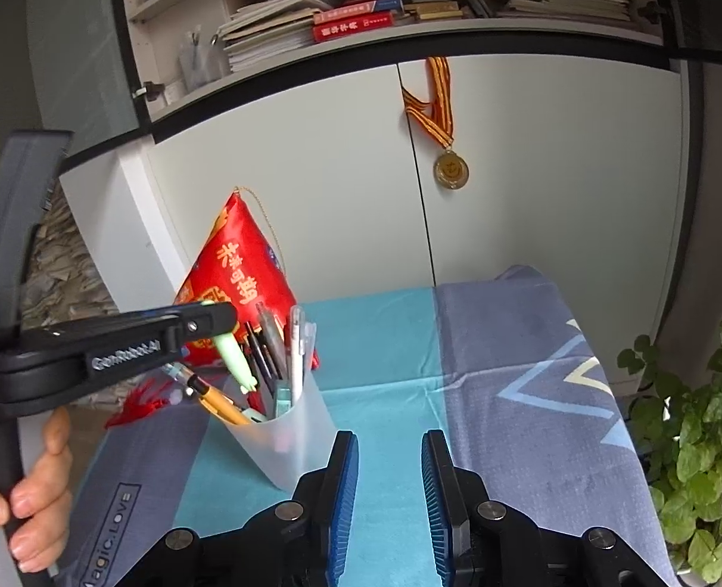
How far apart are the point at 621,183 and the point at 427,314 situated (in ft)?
1.552

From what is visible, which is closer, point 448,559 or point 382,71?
point 448,559

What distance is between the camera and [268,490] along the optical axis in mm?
275

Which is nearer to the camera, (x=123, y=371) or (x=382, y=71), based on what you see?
(x=123, y=371)

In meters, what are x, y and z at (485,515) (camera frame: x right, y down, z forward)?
(0.028, 0.050, 0.069)

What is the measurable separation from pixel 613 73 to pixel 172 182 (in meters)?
0.856

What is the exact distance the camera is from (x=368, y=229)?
0.681 meters

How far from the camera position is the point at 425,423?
0.983 feet

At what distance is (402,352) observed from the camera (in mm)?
386

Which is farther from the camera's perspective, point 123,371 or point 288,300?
point 288,300

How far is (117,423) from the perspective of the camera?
386 mm

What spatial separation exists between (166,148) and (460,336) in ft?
2.188

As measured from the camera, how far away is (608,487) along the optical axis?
19.7 centimetres

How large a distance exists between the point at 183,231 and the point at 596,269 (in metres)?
0.871

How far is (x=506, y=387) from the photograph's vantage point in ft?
1.011

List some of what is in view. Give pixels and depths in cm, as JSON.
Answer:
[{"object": "medal", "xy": [452, 168], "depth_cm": 57.6}, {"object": "cup", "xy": [293, 440], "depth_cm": 23.3}, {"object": "table cloth", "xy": [513, 368], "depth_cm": 32.3}, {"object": "green pen", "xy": [236, 359], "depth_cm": 21.8}]

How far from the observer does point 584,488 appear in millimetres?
205

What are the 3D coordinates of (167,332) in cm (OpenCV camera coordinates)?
(-7.3, 1.2, 12.5)
